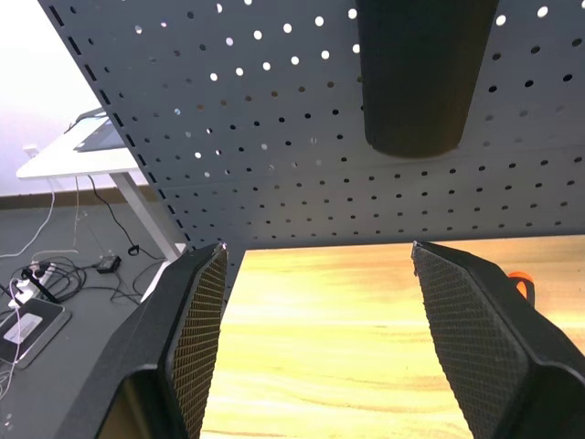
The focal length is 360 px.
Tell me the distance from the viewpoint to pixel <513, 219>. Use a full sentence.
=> Pixel <513, 219> is at a depth of 33.0 cm.
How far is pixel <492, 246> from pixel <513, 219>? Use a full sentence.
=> Pixel <513, 219> lies at a distance from pixel <492, 246> of about 3.2 cm.
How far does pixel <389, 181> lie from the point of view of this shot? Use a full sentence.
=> Along the camera's viewing axis, pixel <389, 181> is 32.6 cm out.
